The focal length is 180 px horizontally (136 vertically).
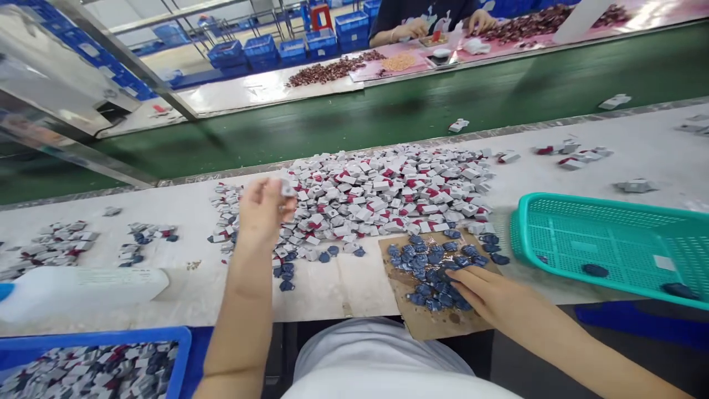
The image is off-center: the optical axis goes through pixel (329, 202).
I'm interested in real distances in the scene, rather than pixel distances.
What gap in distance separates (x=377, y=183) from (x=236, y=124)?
2.481 ft

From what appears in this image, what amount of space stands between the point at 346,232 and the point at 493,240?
0.236 meters

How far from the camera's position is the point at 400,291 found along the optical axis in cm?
26.8

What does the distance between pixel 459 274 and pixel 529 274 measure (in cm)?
13.9

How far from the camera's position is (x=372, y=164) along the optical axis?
325mm

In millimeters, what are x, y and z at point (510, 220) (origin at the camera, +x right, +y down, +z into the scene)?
(313, 42, 303)

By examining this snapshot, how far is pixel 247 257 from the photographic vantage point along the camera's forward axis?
0.649ft

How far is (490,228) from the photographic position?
289 mm

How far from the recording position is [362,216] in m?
0.280

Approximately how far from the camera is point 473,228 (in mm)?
286

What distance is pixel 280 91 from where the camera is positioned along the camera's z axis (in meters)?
0.731

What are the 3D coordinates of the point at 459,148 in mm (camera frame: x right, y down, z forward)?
(285, -157, 386)

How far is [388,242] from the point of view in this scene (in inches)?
12.30

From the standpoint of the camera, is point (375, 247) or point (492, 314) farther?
point (375, 247)

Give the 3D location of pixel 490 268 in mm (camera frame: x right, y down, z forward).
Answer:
(247, 135, 269)

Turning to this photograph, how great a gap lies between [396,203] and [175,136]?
986mm

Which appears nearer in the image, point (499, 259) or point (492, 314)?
point (492, 314)

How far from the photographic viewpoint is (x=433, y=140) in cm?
42.8

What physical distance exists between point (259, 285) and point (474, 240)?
339mm

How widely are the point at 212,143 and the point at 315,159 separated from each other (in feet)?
2.279
